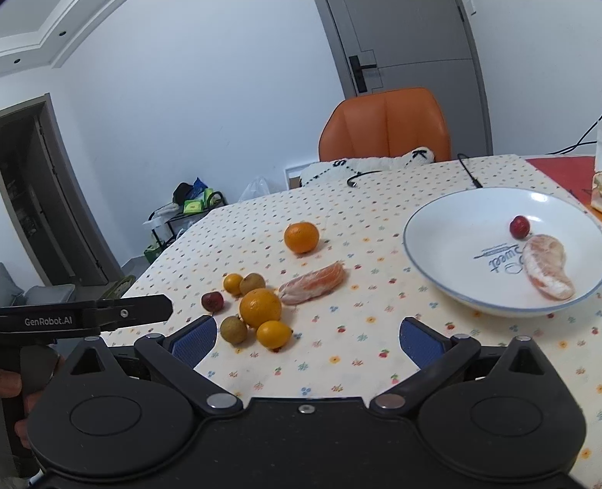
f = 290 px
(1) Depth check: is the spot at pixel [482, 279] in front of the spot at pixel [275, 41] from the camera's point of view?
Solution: Yes
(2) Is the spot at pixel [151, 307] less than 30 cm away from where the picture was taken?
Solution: Yes
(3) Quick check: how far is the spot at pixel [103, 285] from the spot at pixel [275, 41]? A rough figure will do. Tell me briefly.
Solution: Roughly 277 cm.
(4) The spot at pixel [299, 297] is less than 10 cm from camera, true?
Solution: No
